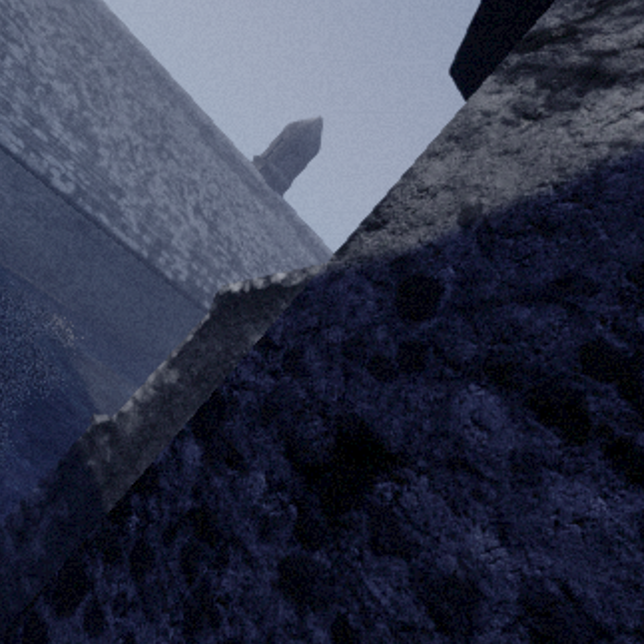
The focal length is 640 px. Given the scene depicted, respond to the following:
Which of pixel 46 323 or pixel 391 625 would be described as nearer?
pixel 391 625

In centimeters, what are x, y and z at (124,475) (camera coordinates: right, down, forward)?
(-188, 146, 595)

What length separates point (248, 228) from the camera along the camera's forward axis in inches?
1120

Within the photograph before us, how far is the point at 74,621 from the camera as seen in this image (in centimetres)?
247

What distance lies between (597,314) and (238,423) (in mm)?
1386

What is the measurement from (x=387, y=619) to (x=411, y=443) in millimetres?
522

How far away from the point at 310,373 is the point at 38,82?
21676 millimetres

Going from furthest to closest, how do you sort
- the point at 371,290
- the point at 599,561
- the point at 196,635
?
the point at 371,290 → the point at 196,635 → the point at 599,561

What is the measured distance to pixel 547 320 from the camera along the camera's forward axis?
1986mm

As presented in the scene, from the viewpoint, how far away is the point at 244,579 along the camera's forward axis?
6.89ft

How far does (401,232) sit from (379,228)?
13 cm

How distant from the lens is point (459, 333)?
2153mm

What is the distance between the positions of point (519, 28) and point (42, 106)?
745 inches

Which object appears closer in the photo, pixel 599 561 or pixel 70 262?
pixel 599 561

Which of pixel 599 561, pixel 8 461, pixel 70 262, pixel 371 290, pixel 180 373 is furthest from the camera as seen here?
pixel 70 262

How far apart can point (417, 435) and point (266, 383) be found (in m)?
0.78

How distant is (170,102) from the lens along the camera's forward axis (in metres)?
26.4

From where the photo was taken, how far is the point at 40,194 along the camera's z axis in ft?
65.0

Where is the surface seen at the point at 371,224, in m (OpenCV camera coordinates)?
(0.21, -0.42, 2.77)

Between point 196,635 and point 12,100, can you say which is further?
point 12,100

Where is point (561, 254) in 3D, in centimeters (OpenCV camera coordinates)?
(77, -22, 210)

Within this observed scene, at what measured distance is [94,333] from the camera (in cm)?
2081

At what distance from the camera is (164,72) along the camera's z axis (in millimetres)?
26420
